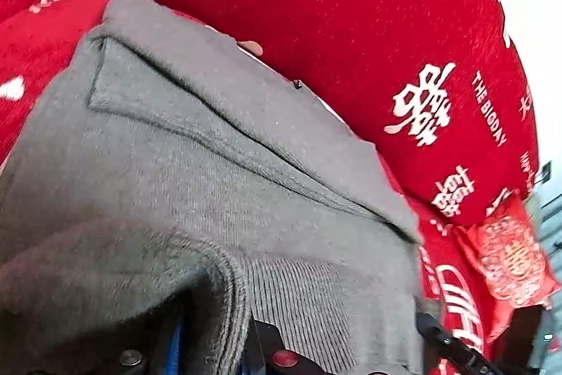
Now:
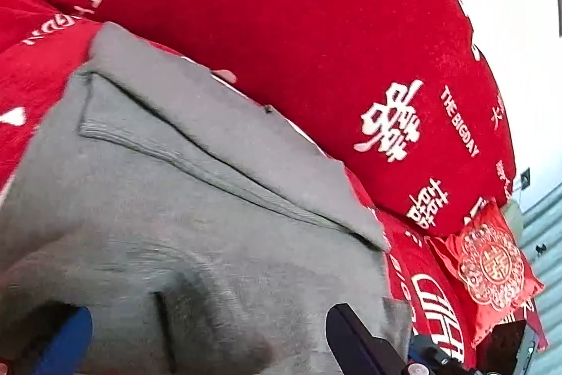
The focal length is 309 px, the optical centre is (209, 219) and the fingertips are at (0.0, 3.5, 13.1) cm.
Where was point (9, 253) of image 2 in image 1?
out of view
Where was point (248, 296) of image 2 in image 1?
[288, 304]
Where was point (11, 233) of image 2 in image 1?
[1, 230]
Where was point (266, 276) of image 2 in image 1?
[307, 280]
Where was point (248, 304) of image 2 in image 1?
[287, 315]
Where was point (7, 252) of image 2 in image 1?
out of view
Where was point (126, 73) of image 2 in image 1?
[145, 38]
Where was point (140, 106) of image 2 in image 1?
[161, 75]
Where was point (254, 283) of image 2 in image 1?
[294, 289]
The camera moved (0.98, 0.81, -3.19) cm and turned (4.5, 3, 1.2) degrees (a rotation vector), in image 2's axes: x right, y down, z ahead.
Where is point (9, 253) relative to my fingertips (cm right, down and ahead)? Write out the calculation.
Match in image 1: out of view, so can't triangulate
Estimated depth: about 12.2 cm
Right of the camera: about -9.4 cm
Down from the camera: about 1.6 cm
From the fingertips = (right, down, depth) - fingertips = (-9.4, 1.6, 12.2) - (0.0, 3.5, 13.1) = (-9.4, -1.9, -0.9) cm
Between the fingers? no
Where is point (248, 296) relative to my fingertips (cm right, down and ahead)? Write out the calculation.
Match in image 1: (288, 304)
Lens distortion: small
With the camera's turn undone = (288, 304) rotated by (-4.5, -3, -1.2) degrees = (275, 328)
Parallax in y = 328 - 296 = 32 px
Pixels from centre = 328 - 219 = 109 px
Depth = (focal length * move down - pixels from centre * move ahead) / parallax = (309 * 0.81 - 109 * (-3.19)) / 32 = (250.29 - (-347.71)) / 32 = 598 / 32 = 18.7 cm
Right of the camera = (x - centre x) * depth / focal length = (248 - 209) * 18.7 / 309 = 2.4 cm
Down from the camera = (y - centre y) * depth / focal length = (296 - 219) * 18.7 / 309 = 4.7 cm
From the fingertips = (right, down, depth) - fingertips = (2.4, 4.7, 18.7) - (0.0, 3.5, 13.1) = (2.4, 1.2, 5.6) cm
Between the fingers? no
